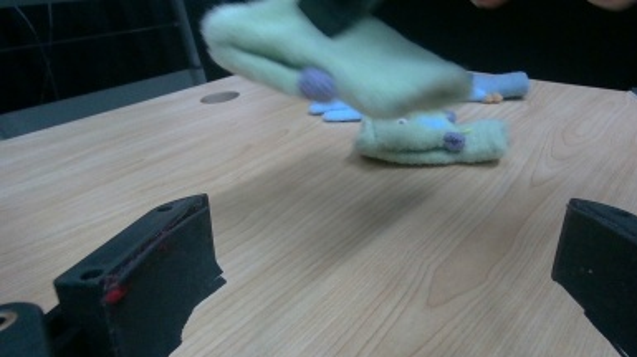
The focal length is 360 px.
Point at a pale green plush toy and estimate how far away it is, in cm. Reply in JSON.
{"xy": [422, 139], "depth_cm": 26.7}
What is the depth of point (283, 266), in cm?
19.1
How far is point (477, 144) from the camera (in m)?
0.266
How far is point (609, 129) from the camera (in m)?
0.304
